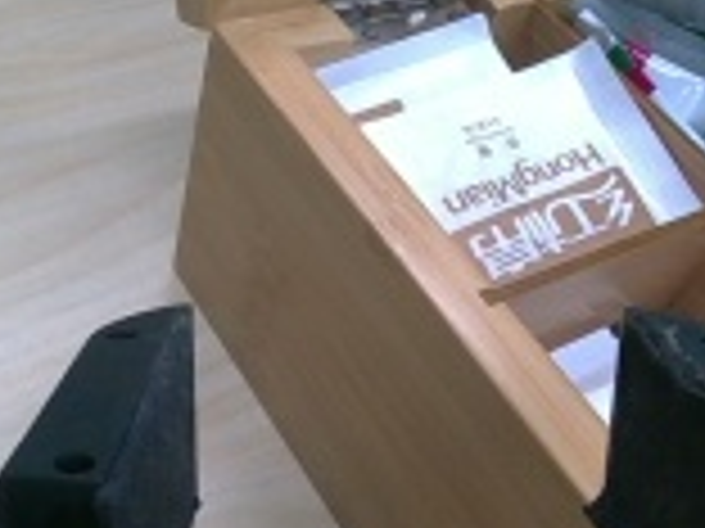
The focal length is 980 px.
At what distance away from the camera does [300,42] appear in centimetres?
20.0

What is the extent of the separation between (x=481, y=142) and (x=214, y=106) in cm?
5.6

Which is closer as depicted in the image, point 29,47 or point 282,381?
point 282,381

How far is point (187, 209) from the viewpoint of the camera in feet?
0.768

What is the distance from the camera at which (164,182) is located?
0.885ft

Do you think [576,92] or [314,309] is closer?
[314,309]

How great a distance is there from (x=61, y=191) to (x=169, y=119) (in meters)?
0.044

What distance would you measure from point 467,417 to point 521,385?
13mm

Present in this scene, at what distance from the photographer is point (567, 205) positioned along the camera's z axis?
0.200 metres

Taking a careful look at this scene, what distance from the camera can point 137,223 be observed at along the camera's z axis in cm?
25.7

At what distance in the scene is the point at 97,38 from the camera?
0.304 metres

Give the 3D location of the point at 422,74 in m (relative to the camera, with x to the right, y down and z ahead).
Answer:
(0.015, -0.040, 0.212)

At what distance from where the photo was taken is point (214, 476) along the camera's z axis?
213mm

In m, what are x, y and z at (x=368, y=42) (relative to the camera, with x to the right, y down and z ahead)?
(0.003, -0.046, 0.209)

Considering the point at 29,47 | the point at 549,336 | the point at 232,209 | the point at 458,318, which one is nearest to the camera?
the point at 458,318

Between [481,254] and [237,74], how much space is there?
0.059 m

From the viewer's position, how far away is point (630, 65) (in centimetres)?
22.0

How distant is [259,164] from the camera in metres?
0.198

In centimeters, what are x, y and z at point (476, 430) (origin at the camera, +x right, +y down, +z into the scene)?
(2.0, 2.8, 16.1)

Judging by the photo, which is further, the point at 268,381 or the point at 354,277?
the point at 268,381

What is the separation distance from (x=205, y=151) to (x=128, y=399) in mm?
139

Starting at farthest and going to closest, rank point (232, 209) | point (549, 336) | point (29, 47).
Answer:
point (29, 47) > point (232, 209) > point (549, 336)

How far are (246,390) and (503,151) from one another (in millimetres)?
81
